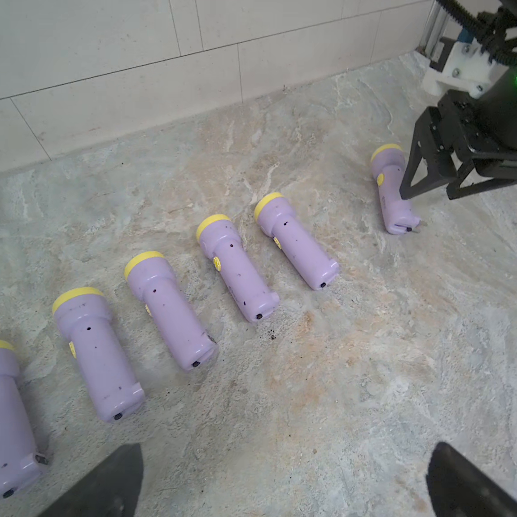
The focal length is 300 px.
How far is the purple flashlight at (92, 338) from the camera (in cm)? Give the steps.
Actual span ≈ 12.2 cm
Opposite edges: (70, 290), (127, 414)
Apparent span = √((127 − 70)² + (414 − 290)²) = 136 px
Depth = focal length × actual span ÷ apparent span = 300 × 12.2 ÷ 136 = 26.9 cm
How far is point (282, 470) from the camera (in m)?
0.257
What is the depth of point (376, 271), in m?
0.362
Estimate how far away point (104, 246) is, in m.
0.363
